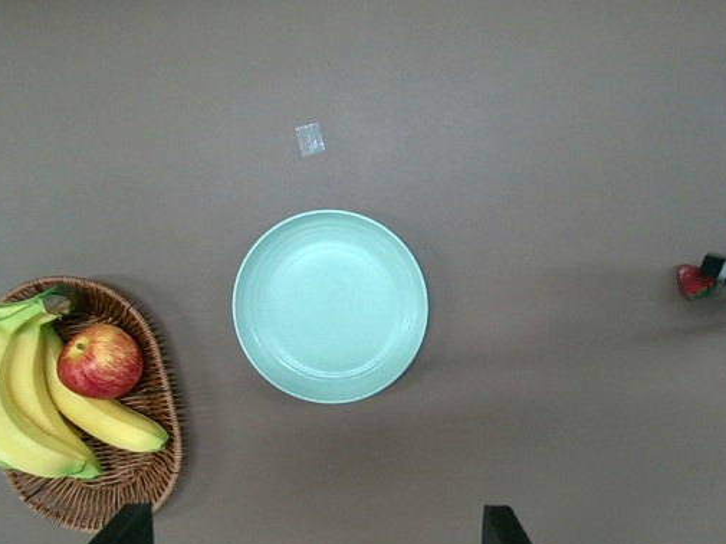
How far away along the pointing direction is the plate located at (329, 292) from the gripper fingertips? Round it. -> around 42 centimeters
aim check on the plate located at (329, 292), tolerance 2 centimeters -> no
